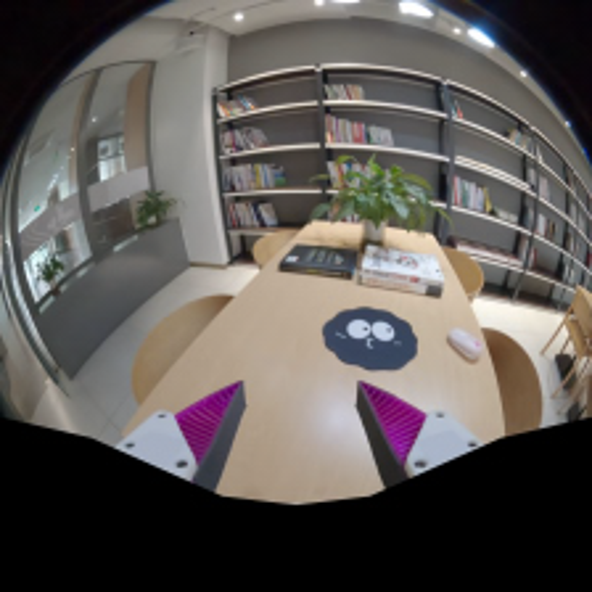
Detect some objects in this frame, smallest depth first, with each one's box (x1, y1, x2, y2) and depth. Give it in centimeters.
- white computer mouse: [447, 328, 484, 362], 41.0 cm
- black cartoon face mat: [322, 307, 418, 370], 49.2 cm
- wooden chair: [132, 296, 233, 404], 58.3 cm
- white book: [359, 272, 441, 296], 66.9 cm
- green potted plant: [312, 156, 449, 243], 68.8 cm
- black book: [280, 246, 357, 280], 76.8 cm
- wooden chair: [441, 246, 484, 301], 83.9 cm
- wooden chair: [254, 230, 299, 267], 114.5 cm
- green potted plant: [137, 190, 177, 230], 213.7 cm
- white book: [259, 204, 278, 227], 231.7 cm

